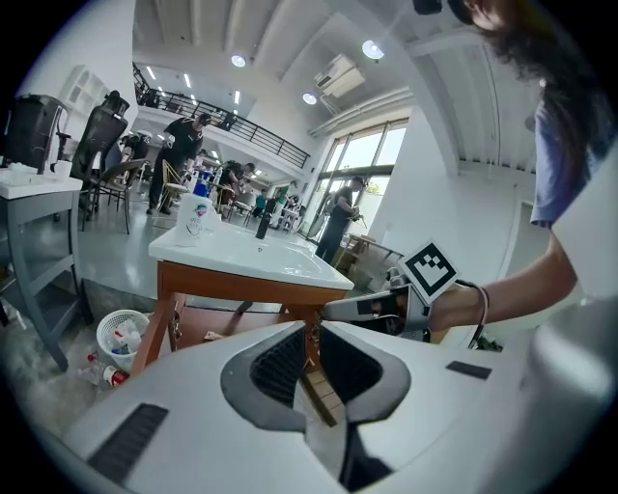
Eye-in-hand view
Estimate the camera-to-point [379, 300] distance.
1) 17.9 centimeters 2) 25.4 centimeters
1)
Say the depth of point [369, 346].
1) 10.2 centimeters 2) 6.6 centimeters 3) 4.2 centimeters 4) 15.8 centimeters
2)
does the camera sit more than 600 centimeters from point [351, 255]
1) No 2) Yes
1)
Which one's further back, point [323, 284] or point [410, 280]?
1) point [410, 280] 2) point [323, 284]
2)
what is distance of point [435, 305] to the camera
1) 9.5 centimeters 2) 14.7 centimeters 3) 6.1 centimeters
2)
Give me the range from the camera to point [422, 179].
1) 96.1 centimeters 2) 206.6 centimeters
2)
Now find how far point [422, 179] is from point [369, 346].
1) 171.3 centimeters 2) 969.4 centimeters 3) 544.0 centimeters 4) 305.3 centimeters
4)
